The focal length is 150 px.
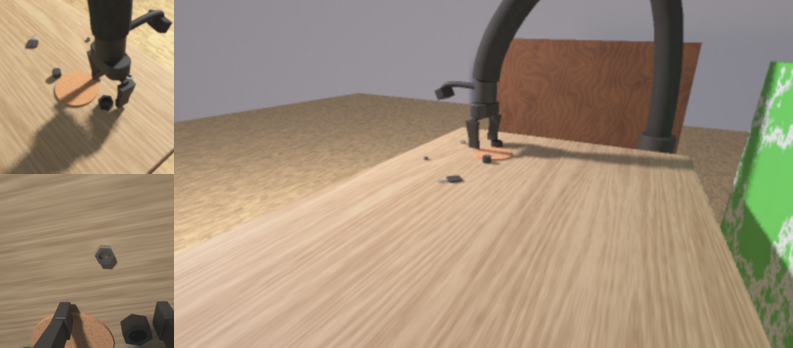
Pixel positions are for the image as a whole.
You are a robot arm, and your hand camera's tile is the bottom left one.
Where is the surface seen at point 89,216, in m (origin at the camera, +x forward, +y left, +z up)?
(0.102, -0.002, 0.030)

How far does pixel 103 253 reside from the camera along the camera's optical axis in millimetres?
113

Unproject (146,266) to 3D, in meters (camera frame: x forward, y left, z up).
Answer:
(0.116, -0.048, -0.005)

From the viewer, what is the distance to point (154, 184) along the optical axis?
0.09 m

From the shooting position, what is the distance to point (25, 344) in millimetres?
168

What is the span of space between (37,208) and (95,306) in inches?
3.77

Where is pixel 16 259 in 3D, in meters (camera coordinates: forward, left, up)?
(0.120, 0.055, 0.002)

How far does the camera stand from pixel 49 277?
0.413 ft

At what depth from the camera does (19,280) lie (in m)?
0.13

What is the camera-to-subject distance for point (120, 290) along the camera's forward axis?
128mm

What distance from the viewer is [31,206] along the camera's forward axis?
0.10 metres

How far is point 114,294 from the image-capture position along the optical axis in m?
0.13

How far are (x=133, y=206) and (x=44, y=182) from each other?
5.9cm

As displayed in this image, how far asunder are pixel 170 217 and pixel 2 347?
0.697 feet

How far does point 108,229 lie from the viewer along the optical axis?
10.4cm
